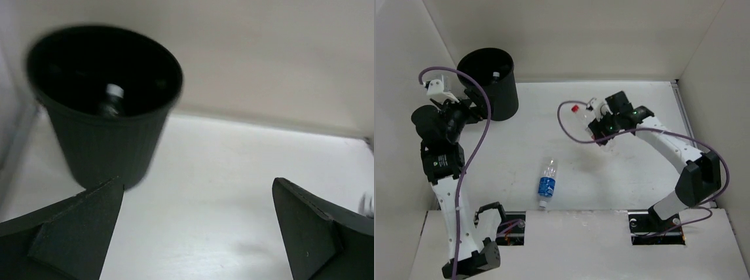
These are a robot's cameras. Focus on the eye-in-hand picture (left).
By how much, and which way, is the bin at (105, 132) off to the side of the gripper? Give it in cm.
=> Close to 14.5 cm left.
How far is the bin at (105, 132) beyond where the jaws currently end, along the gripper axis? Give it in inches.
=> Roughly 6.9 in.
